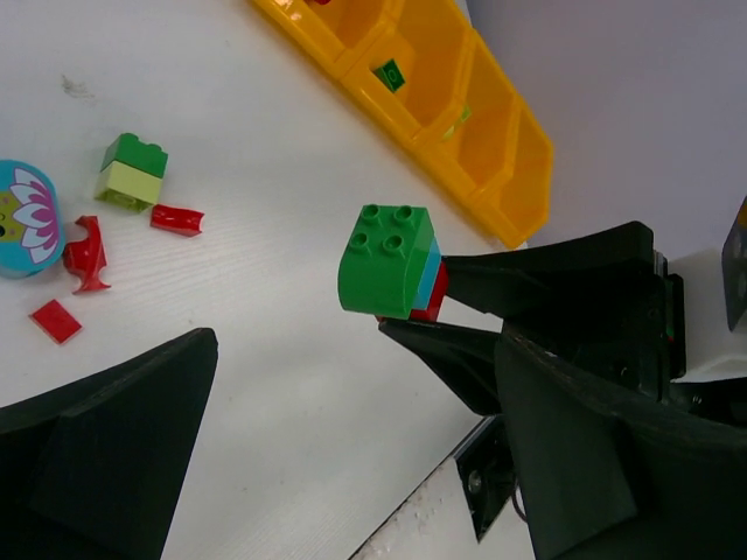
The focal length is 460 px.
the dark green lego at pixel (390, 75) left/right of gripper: Right.
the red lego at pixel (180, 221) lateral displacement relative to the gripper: Left by 13 centimetres.
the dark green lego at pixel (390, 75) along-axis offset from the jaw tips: 43 centimetres.
